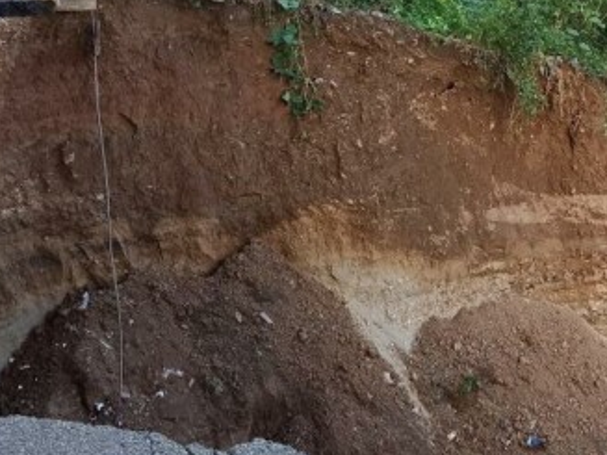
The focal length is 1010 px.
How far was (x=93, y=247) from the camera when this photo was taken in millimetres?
7130

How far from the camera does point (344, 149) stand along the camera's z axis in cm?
752

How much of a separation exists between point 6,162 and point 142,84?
1.05 meters

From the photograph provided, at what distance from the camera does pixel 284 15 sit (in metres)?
7.21

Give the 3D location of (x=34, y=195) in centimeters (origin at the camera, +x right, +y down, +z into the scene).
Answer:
(-179, -21, 687)

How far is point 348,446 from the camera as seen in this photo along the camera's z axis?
21.2 feet

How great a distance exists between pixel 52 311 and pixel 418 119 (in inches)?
118

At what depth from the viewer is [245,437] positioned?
6474 mm

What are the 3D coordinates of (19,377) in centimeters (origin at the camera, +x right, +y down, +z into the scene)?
(-183, 97, 666)

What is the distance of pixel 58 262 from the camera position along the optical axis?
7.02 m

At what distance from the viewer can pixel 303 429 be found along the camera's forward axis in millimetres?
6546

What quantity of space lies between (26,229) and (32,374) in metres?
0.97

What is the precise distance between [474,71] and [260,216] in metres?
1.98

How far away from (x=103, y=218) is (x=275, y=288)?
1298 millimetres

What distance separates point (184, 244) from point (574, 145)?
3.17m

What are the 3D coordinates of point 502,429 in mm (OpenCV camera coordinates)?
(1387, 1411, 7039)

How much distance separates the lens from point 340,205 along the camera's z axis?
756cm

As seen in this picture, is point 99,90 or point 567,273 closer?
point 99,90

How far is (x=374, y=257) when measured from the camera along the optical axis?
25.2 ft

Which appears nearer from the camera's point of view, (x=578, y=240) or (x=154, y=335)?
(x=154, y=335)
